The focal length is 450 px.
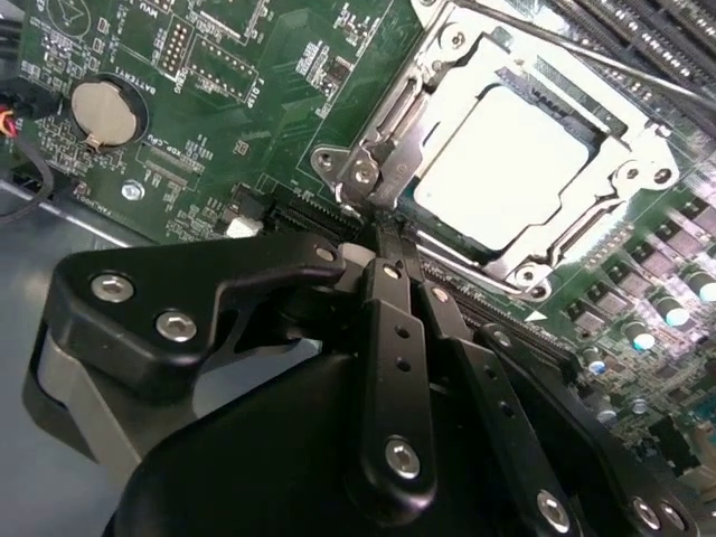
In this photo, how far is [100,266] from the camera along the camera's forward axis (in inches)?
2.89

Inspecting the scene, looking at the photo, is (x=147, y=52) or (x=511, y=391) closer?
(x=511, y=391)

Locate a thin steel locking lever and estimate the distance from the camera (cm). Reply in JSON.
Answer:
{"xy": [582, 52], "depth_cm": 12.3}

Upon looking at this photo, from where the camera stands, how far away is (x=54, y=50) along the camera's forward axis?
133 millimetres

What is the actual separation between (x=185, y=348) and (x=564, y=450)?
0.260 ft

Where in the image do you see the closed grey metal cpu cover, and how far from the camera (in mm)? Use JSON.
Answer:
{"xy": [622, 184], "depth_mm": 139}

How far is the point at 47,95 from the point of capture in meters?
0.138

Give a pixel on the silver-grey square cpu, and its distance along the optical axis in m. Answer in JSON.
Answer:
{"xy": [500, 168], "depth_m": 0.136}

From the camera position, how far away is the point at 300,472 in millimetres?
62

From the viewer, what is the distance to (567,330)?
17.9cm

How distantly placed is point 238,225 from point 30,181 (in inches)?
2.91

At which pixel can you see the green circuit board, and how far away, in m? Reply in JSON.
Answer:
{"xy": [213, 102], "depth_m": 0.139}

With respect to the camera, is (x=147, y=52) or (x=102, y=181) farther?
(x=102, y=181)

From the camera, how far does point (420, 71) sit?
0.410ft

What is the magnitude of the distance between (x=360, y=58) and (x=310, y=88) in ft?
0.057

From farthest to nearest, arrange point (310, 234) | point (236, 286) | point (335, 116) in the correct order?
point (335, 116) → point (310, 234) → point (236, 286)

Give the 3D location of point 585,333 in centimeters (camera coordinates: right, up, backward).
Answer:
(9.3, -2.7, -17.9)

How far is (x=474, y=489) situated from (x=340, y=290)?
0.055 metres

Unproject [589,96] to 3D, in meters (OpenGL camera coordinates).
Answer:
(0.069, 0.050, -0.129)

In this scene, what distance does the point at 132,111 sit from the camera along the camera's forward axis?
0.445ft

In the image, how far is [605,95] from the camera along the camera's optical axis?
0.129 metres
